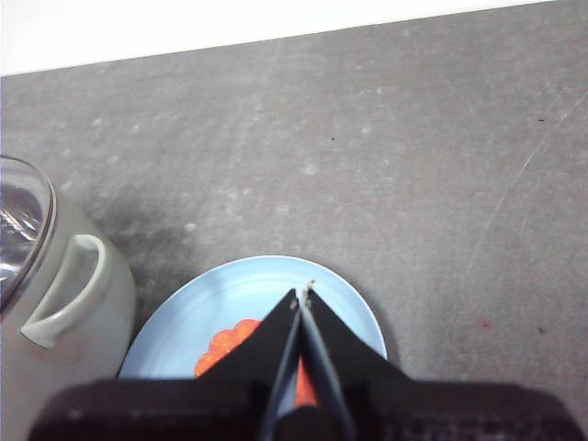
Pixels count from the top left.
which nearer the point at x=273, y=279 vs the point at x=73, y=333: point at x=73, y=333
viewer distance to the point at x=22, y=195 (m): 0.337
the point at x=384, y=306 range from camera (m): 0.337
depth to the blue plate at x=256, y=290 (m): 0.364
